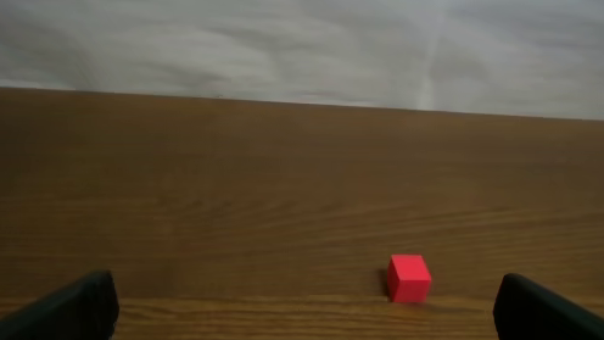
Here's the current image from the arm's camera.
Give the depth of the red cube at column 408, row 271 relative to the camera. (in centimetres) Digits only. 31.0
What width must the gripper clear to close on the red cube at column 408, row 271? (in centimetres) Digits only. 3.3
